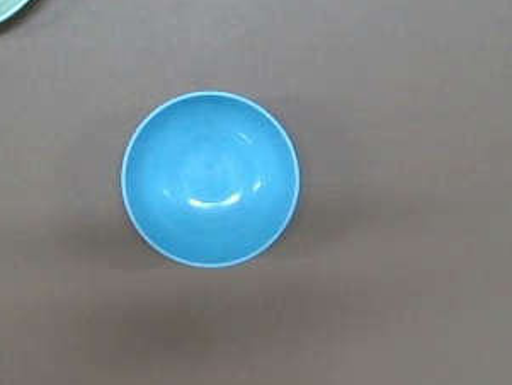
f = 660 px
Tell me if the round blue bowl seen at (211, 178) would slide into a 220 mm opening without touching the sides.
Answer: yes
